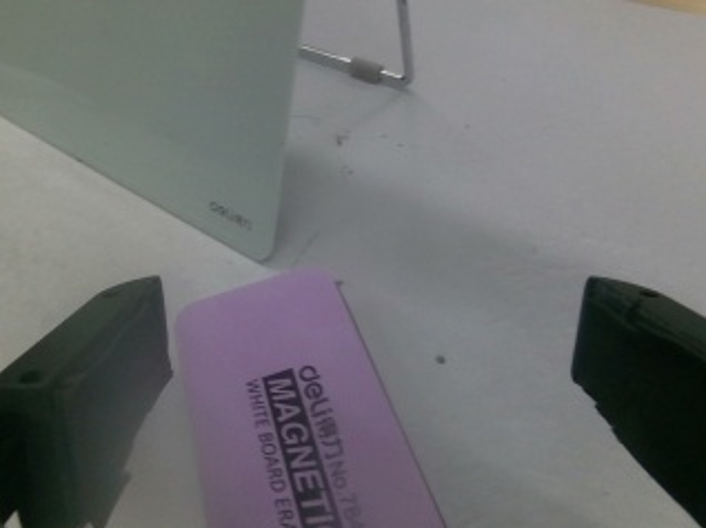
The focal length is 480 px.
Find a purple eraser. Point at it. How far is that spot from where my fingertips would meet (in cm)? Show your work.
Where the fingertips would meet: at (366, 294), depth ≈ 11.2 cm
Purple eraser: at (307, 462), depth ≈ 11.5 cm
Forward = object depth − fingertip depth = 11.5 − 11.2 = 0.3 cm
Right of the fingertips ≈ -1.4 cm
Down from the fingertips ≈ 4.0 cm
Total distance = √(forward² + right² + down²) = √(0.3² + (-1.4)² + 4.0²) = 4.2 cm
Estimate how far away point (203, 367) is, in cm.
13.2
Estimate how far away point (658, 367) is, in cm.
7.4
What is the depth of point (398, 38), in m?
0.307
